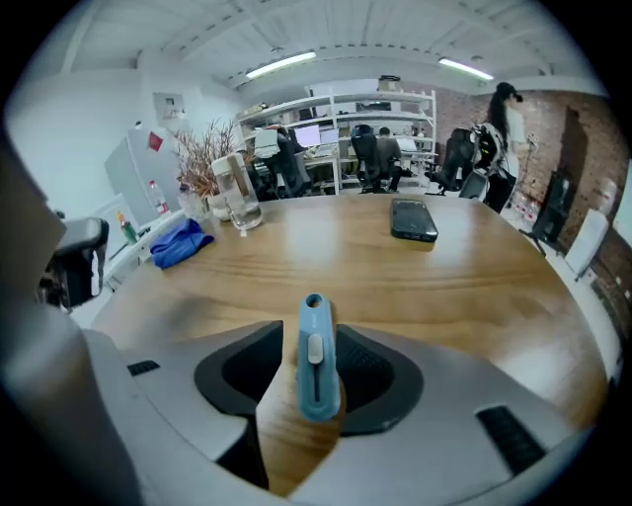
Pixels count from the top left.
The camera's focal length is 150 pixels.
Input: From where this photo was taken, how far away is the spot at (383, 282), in centimetres? Leave out the unit.
Output: 15.4
Input: The spot at (222, 301): more than 30 centimetres from the lens or not? Yes or no?
Output: No.
Input: Estimate depth: the spot at (265, 243). (Unit: centimetres) Leave out the unit.
Output: 26.1
Input: Please estimate how far the spot at (396, 255) lies from the spot at (265, 243). (Unit: centimetres) Leave out the unit.
Output: 21.3
Input: How far into the scene is the spot at (257, 173), counting from the camera, in centimetres? Leave out the unit.
Output: 223.0
